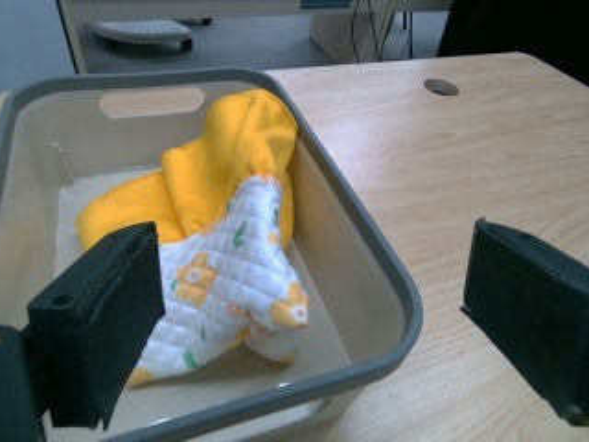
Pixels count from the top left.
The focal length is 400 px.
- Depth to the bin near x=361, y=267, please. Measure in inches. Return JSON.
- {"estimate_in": 9.0}
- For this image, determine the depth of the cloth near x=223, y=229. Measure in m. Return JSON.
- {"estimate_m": 0.230}
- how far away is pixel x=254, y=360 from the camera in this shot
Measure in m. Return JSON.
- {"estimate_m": 0.242}
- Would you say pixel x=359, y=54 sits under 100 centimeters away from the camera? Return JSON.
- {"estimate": false}
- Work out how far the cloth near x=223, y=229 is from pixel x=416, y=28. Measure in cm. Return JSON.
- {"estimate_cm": 219.6}
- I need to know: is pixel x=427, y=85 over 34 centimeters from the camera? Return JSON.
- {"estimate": true}
